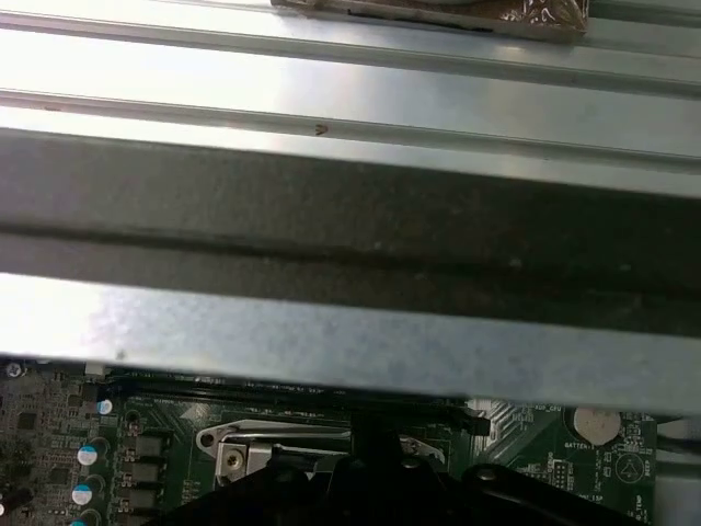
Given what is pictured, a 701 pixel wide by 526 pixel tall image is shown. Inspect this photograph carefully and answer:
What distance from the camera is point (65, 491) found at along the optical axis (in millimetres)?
175

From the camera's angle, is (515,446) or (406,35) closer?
(515,446)

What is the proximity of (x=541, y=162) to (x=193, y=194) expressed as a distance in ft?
0.721

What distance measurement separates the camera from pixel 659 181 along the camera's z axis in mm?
220

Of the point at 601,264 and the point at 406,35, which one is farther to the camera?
the point at 406,35

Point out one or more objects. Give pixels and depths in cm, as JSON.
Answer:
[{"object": "cpu cover", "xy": [275, 449], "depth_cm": 17.5}, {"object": "case wall", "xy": [351, 219], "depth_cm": 3.5}]

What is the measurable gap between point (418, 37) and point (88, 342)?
0.229m

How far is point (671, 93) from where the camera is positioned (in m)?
0.225

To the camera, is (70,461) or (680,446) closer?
(70,461)

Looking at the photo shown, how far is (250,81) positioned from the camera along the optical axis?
215 millimetres

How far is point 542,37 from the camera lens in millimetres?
220

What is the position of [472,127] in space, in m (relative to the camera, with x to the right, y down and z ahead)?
(0.062, -0.070, 0.217)

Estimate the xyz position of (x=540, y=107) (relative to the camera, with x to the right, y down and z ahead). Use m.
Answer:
(0.098, -0.081, 0.219)

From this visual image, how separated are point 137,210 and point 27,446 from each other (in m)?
0.198

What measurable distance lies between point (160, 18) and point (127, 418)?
7.52 inches

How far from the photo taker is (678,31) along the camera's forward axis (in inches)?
8.95

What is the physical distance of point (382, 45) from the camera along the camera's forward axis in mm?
219

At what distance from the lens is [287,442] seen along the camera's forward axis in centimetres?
17.7
